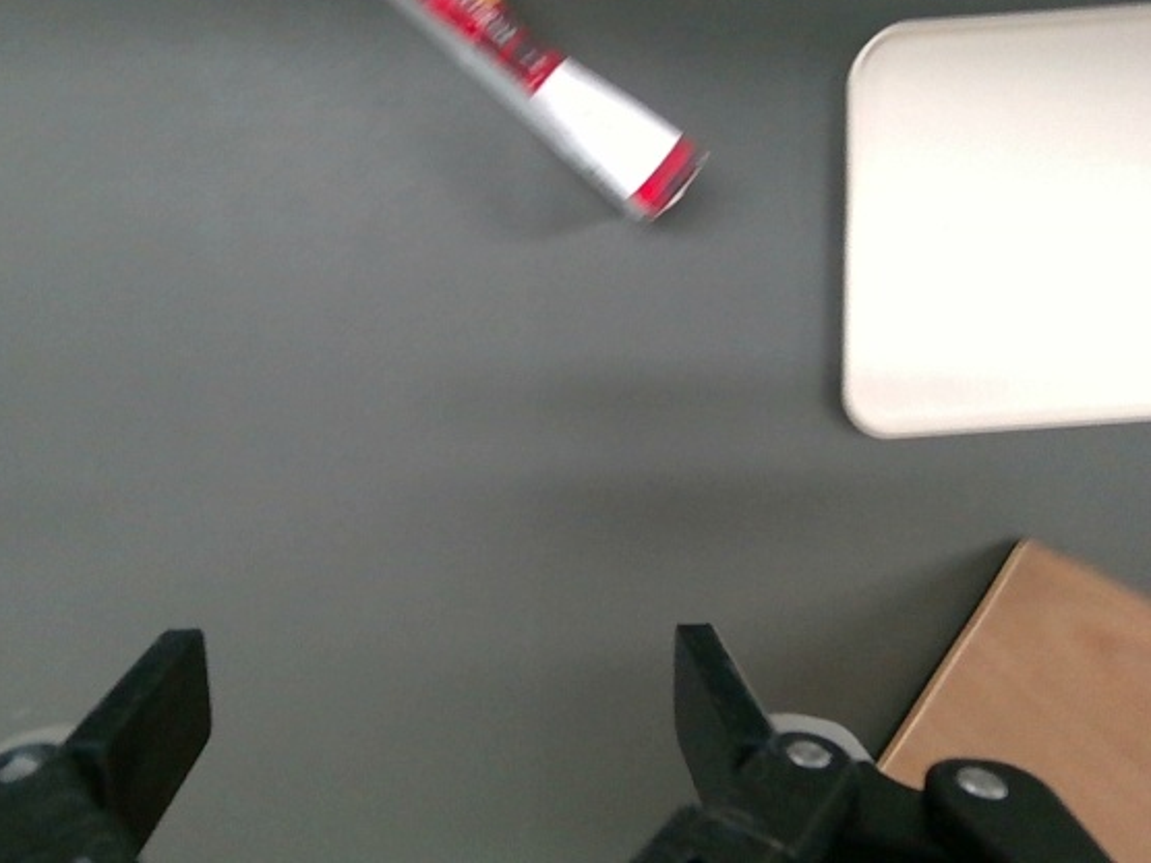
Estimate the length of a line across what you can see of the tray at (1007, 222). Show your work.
Real span ~ 27.2 cm
Edge pixels: (995, 17), (995, 431)
Span in the image = 431 - 17 = 414 px
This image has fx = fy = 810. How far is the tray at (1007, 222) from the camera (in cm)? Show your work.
Distance from the camera = focal length * real span / span in the image = 810 * 27.2 / 414 = 53.2 cm
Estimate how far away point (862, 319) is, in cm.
54.0
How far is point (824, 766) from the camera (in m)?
0.100
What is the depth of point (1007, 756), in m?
0.503
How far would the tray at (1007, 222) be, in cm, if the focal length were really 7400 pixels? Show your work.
Distance from the camera = focal length * real span / span in the image = 7400 * 27.2 / 414 = 486.2 cm
